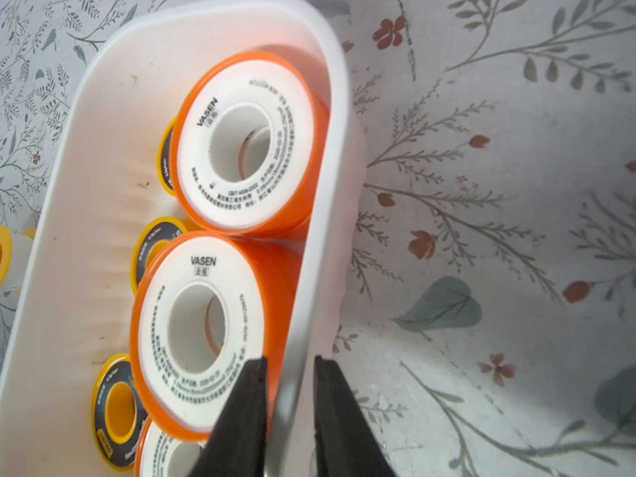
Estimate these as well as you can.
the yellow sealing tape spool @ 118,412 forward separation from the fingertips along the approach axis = 49 mm
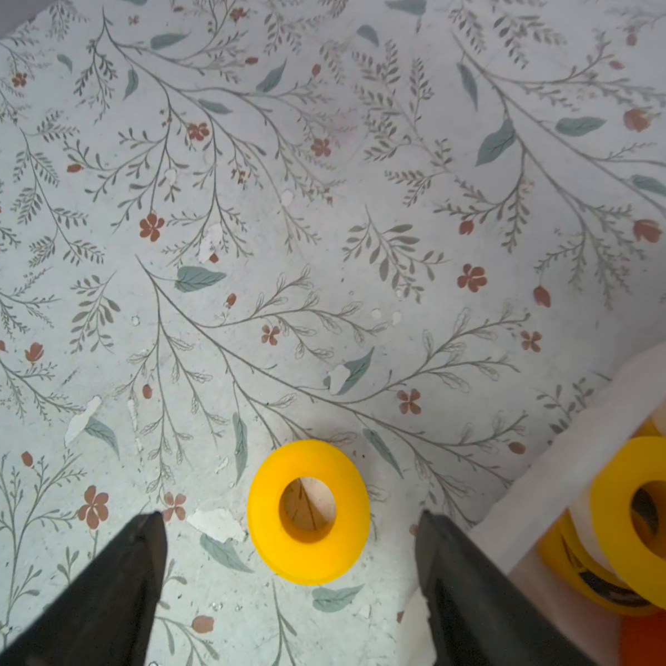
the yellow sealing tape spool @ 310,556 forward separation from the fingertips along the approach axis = 47 mm
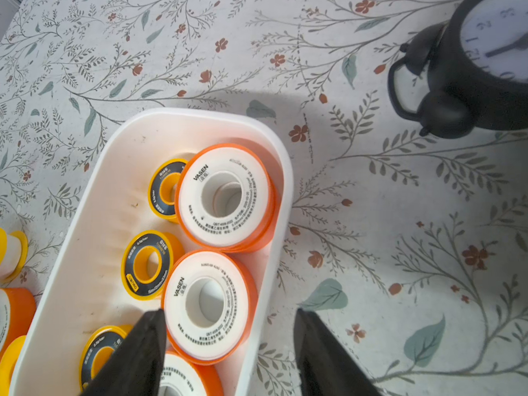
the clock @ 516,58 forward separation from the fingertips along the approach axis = 120 mm
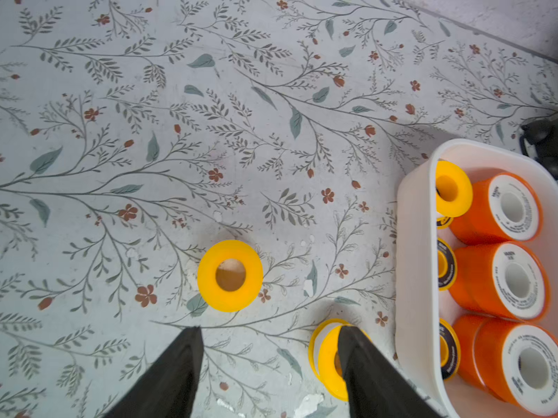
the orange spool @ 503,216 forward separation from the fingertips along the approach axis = 147 mm
